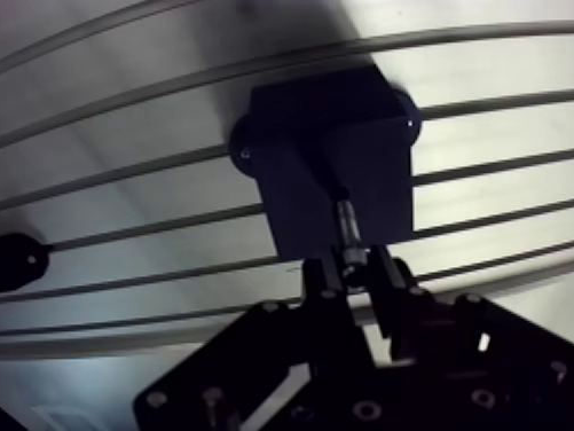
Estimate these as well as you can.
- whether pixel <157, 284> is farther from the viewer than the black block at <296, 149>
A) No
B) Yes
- B) Yes
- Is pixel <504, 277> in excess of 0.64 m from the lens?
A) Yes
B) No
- B) No
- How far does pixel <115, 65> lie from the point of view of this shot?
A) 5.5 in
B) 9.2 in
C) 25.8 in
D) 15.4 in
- B) 9.2 in
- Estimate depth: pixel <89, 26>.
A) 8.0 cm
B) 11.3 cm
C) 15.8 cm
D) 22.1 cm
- D) 22.1 cm
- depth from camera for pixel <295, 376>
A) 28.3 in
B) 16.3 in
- B) 16.3 in
